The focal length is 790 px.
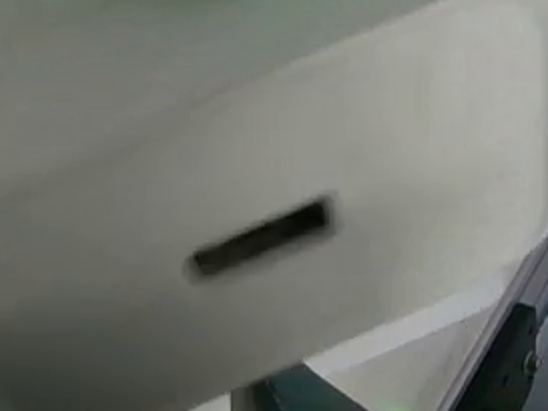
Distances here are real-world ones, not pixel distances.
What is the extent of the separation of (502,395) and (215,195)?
0.411 meters

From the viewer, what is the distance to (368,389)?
307 mm

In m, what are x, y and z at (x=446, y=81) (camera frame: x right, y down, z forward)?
(0.014, -0.011, 0.068)

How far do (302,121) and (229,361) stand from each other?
0.086ft

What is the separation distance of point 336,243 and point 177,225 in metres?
0.016

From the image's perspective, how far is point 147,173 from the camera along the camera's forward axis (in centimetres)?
6.3

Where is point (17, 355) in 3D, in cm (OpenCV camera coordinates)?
(-2.3, 1.3, 6.8)

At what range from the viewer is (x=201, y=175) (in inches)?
2.55

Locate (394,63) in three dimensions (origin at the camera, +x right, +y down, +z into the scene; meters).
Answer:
(0.010, -0.012, 0.065)

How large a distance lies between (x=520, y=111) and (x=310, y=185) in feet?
0.066

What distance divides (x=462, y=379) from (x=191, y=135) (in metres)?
0.374

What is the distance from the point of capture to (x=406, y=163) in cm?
7.1

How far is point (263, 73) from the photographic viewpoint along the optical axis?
6.2 cm

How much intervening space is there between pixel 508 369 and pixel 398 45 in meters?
0.409

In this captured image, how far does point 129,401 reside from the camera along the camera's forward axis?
76 mm

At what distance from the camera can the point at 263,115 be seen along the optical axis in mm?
64

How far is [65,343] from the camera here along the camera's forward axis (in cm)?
7.0

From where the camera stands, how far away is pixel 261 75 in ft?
0.203
